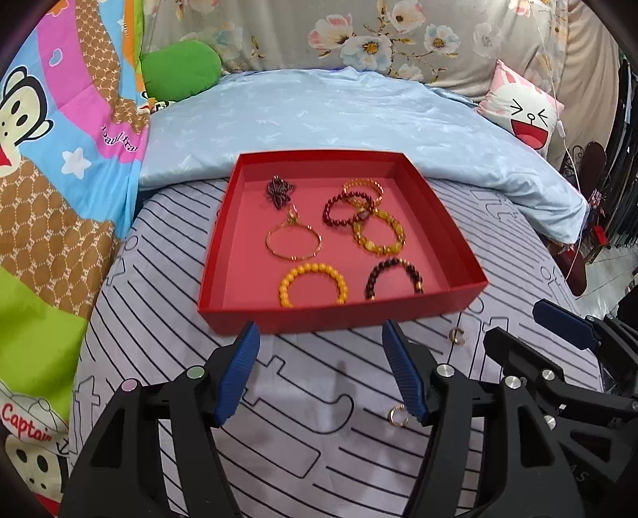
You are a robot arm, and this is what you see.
Q: Which is at less depth: the spot at column 294, row 264 or the spot at column 441, row 414?
A: The closer one is the spot at column 441, row 414.
Q: Which is at less depth: the spot at column 325, row 145 or the spot at column 183, row 382?
A: The closer one is the spot at column 183, row 382.
Q: Which is at less depth: the spot at column 449, row 106 or the spot at column 183, row 69?
A: The closer one is the spot at column 183, row 69.
Q: What's the distance between the spot at column 325, row 145 and the spot at column 294, row 264?
A: About 0.216 m apart.
Q: i need the depth for the spot at column 436, row 222
A: Estimated at 0.258 m.
Q: How far would I have to move to get from the spot at column 183, row 69 to the spot at column 183, row 382 in a straight line?
A: Roughly 0.967 m.
Q: Judging from the image, how far is the spot at column 441, row 414 from the spot at column 449, row 106?
A: Roughly 1.027 m in a straight line.
